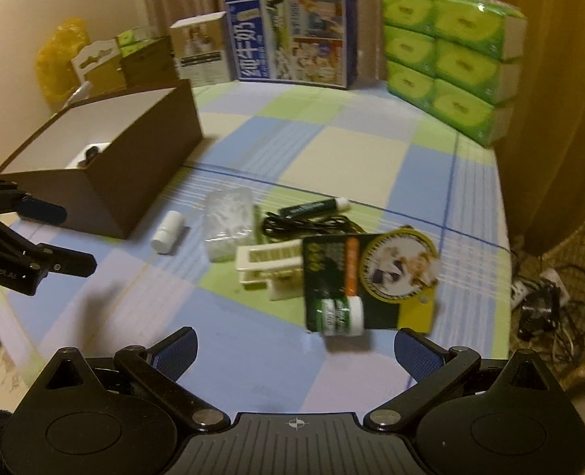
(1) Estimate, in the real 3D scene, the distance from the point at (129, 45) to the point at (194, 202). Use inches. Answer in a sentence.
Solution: They're about 58 inches apart.
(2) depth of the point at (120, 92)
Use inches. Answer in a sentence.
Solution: It's about 18 inches away.
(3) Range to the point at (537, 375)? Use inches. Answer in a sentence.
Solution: Its depth is about 2 inches.
